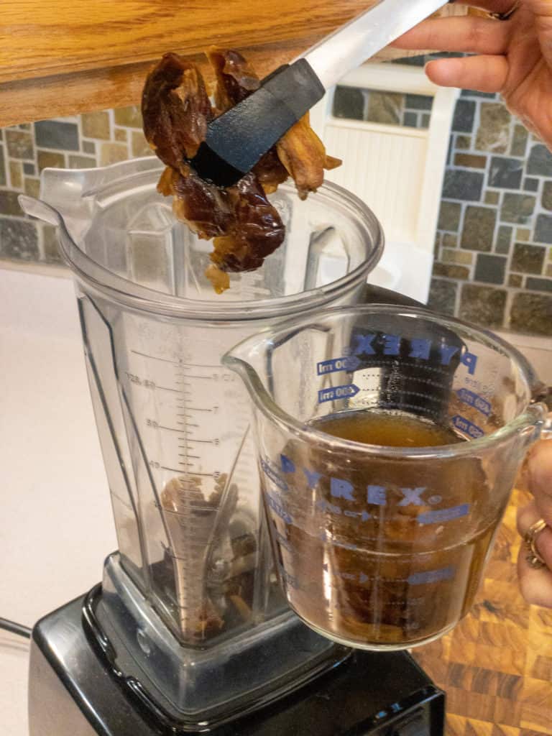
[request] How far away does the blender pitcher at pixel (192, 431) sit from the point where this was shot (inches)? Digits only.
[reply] 21.5
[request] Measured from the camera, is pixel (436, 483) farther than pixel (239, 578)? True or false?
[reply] False
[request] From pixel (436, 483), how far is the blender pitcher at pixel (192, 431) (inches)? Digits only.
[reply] 4.9
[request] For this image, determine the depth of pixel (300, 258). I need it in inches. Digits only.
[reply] 23.2
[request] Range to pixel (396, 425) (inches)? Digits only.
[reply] 21.0
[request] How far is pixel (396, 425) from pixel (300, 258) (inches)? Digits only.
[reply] 4.1
